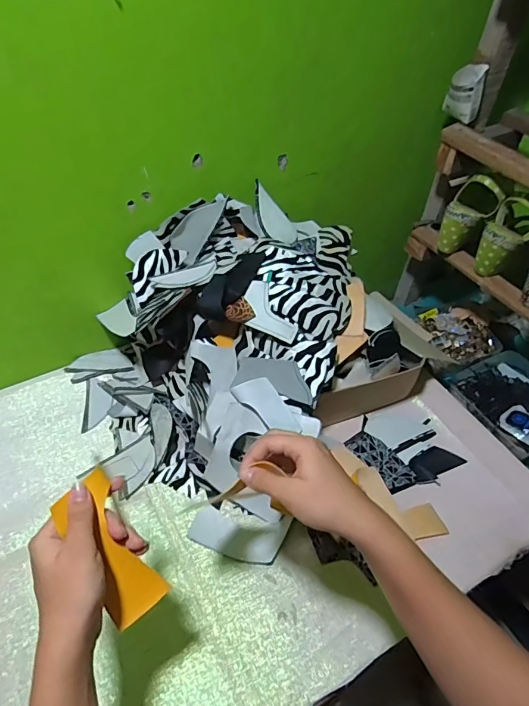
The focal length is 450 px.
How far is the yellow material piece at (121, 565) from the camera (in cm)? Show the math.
Endpoints: (66, 493), (137, 620)
Real size: about 12.2 cm
Apparent size = sqrt((137 - 66)^2 + (620 - 493)^2) = 145 px
Distance = focal length * real size / apparent size = 450 * 12.2 / 145 = 37.9 cm
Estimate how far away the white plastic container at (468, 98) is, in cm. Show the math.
Endpoints: (481, 63), (463, 124)
Real size: about 10.7 cm
Apparent size = sqrt((481 - 463)^2 + (124 - 63)^2) = 64 px
Distance = focal length * real size / apparent size = 450 * 10.7 / 64 = 75.2 cm
